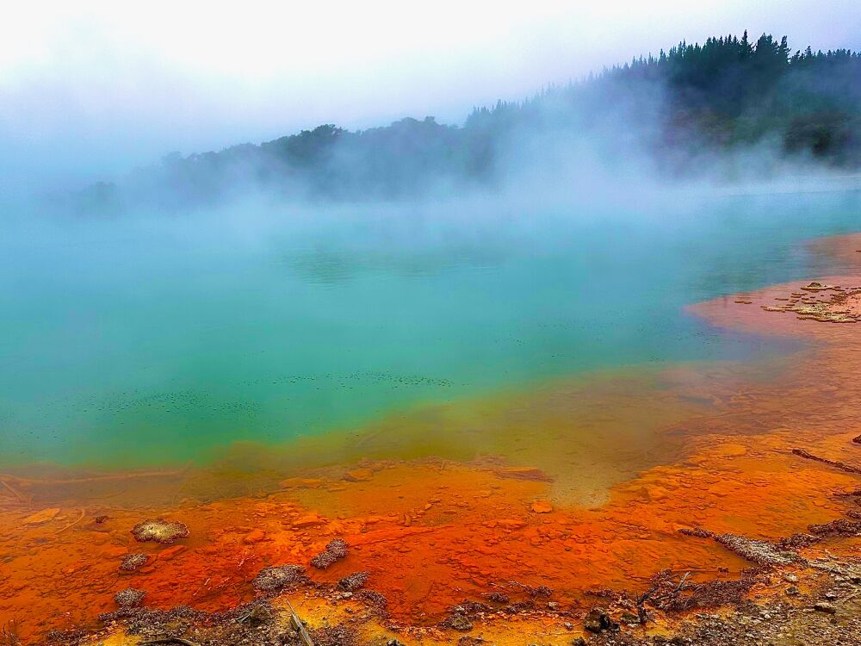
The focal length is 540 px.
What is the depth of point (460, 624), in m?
3.250
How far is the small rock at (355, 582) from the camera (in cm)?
370.5
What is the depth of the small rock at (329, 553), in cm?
405.1
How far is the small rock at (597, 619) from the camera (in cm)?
312.5
